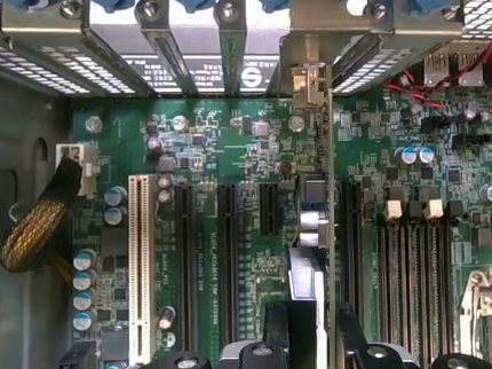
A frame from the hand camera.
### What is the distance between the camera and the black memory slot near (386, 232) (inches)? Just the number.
9.0

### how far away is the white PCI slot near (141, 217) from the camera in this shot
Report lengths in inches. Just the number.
8.3

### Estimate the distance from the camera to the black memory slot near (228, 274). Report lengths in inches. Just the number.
8.7

